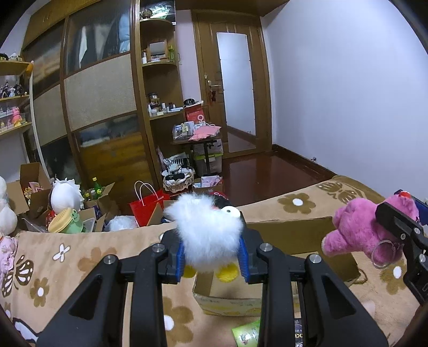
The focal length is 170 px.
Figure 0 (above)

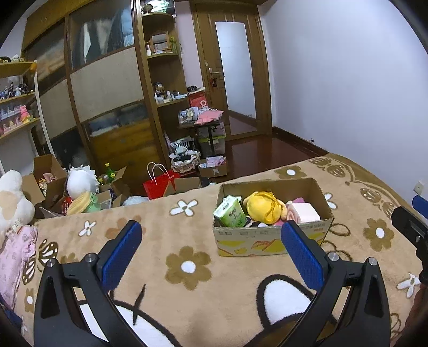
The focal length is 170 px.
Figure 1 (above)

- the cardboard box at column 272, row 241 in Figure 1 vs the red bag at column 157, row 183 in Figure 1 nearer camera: the cardboard box
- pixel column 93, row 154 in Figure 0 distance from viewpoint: 1179 mm
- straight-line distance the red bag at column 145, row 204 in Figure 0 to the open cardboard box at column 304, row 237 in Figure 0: 789 mm
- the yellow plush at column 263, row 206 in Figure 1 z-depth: 360 mm
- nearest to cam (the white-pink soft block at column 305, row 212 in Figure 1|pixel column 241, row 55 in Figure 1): the white-pink soft block at column 305, row 212 in Figure 1
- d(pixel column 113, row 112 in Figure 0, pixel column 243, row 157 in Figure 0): 1638 mm
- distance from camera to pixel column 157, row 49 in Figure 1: 1120 mm
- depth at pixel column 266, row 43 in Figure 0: 1606 mm
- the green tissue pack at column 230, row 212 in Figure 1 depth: 306 mm
